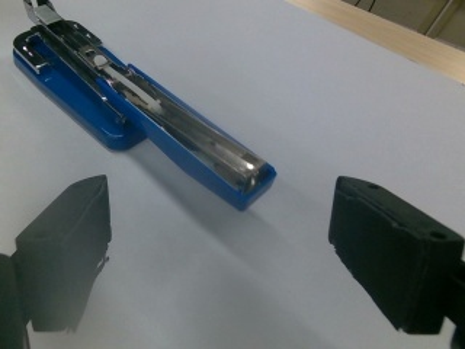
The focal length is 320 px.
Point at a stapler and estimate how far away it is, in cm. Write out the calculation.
Location: (115, 101)
Edges: (108, 146), (155, 81)
Apparent size = √((155 - 108)² + (146 - 81)²) = 80 px
Actual size ≈ 4.7 cm
Distance = focal length × actual size / apparent size = 320 × 4.7 / 80 = 18.8 cm
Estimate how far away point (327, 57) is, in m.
0.265
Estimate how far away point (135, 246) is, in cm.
15.7
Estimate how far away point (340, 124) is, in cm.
21.8
